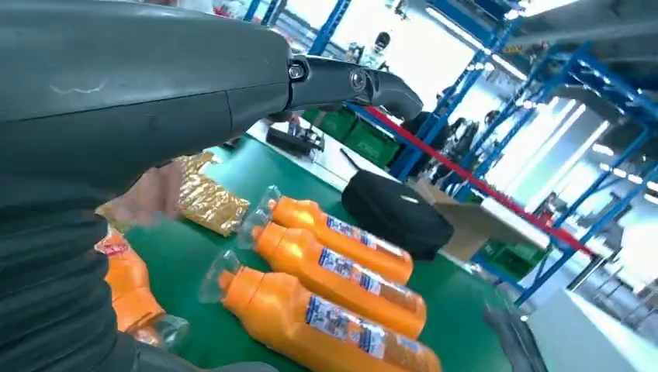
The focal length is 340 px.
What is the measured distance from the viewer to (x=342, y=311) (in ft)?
1.264

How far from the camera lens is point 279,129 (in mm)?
941

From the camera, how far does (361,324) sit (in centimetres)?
38.0

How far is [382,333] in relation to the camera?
383 millimetres
